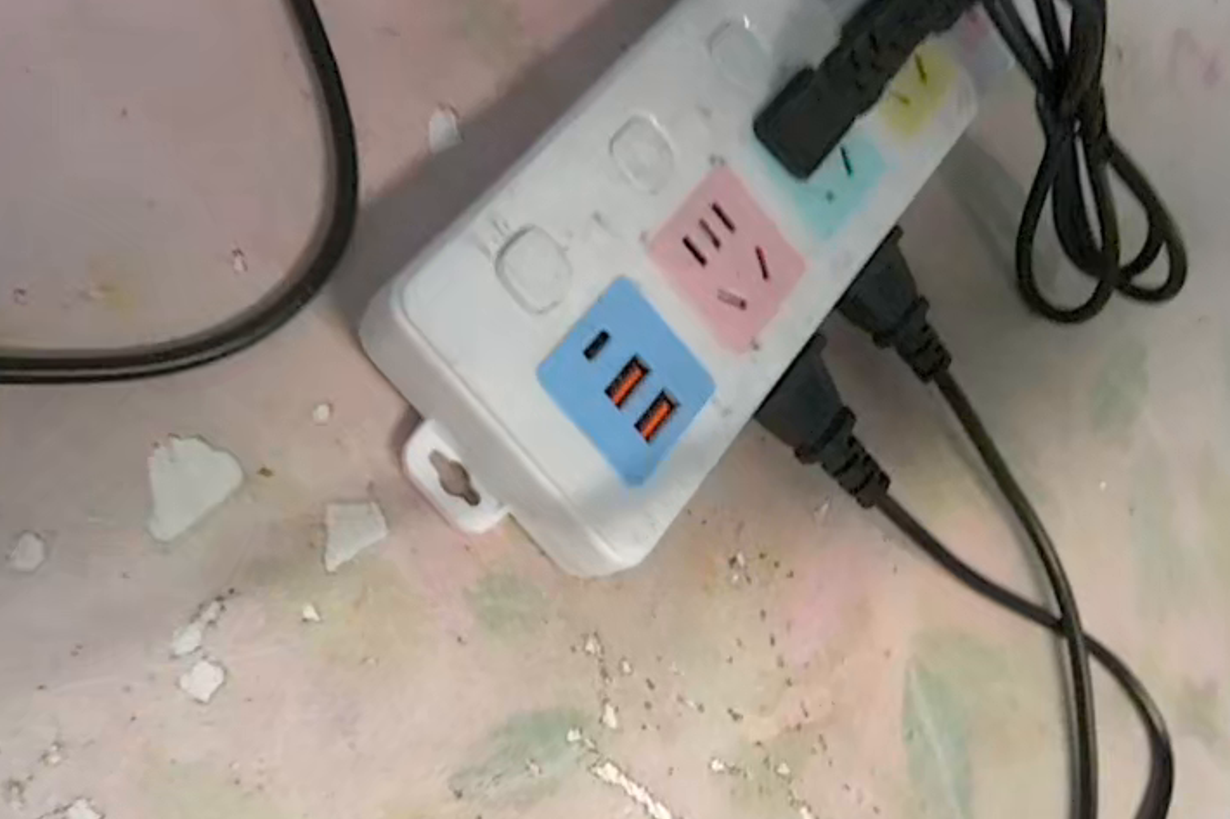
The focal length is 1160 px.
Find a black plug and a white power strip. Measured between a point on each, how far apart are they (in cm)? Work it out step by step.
Black plug: at (808, 412), depth ≈ 29.5 cm
White power strip: at (588, 333), depth ≈ 25.6 cm
Difference in the image plane ≈ 5.6 cm
Depth difference = 29.5 - 25.6 = 3.9 cm
Distance = sqrt(difference in the image plane^2 + depth difference^2) = sqrt(5.6^2 + 3.9^2) = 6.8 cm
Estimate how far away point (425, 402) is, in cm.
25.4
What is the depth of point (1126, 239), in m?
0.401
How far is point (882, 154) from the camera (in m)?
0.311
